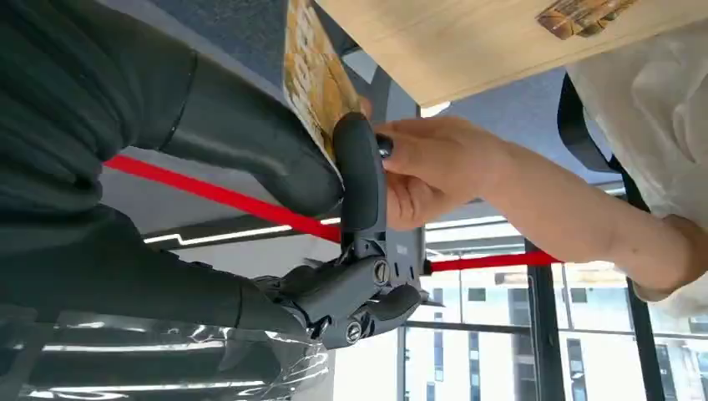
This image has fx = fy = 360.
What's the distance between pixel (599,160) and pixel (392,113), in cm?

73.6 centimetres

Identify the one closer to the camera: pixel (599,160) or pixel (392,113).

pixel (599,160)

